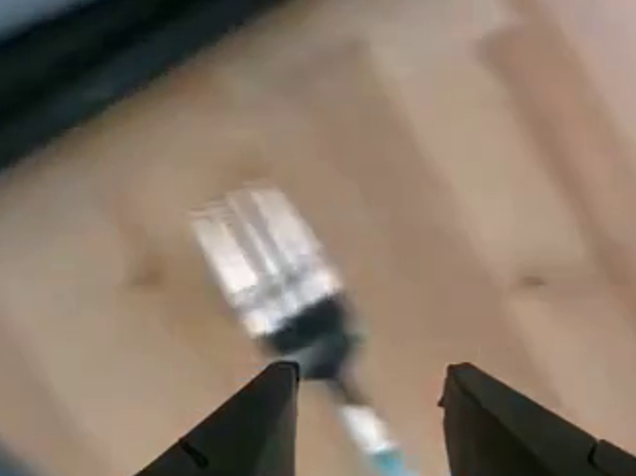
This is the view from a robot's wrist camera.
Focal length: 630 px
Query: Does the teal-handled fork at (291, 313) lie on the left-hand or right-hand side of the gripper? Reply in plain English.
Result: Confirmed: left.
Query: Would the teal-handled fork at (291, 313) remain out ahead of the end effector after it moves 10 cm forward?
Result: no
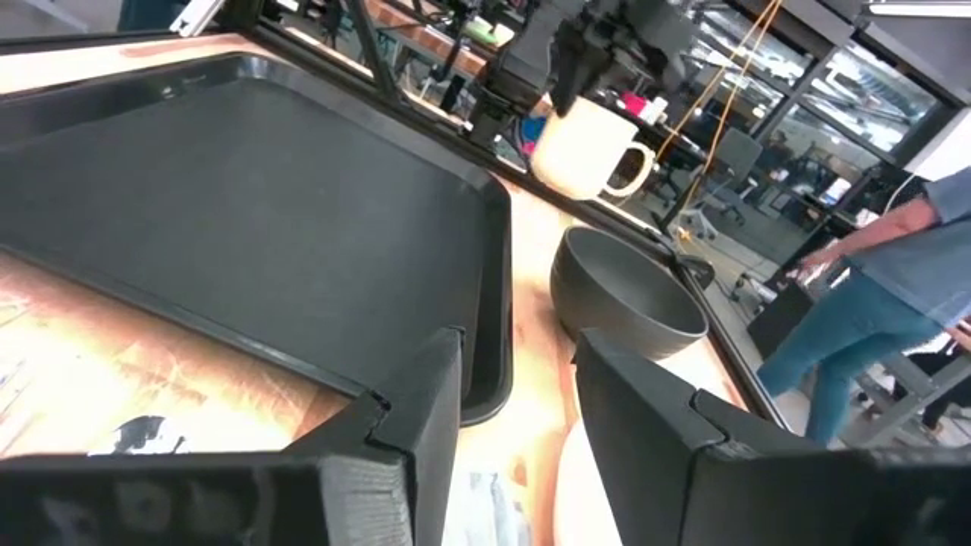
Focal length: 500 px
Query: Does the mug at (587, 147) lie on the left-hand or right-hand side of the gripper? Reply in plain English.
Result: Confirmed: right.
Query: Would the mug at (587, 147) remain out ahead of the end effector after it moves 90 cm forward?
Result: no
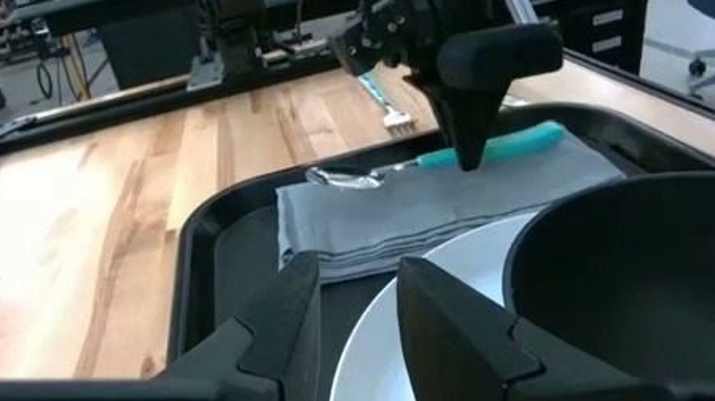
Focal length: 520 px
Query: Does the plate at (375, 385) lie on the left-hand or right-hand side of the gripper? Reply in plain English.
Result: Confirmed: right.
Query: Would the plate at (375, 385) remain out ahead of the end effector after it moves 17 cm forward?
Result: no
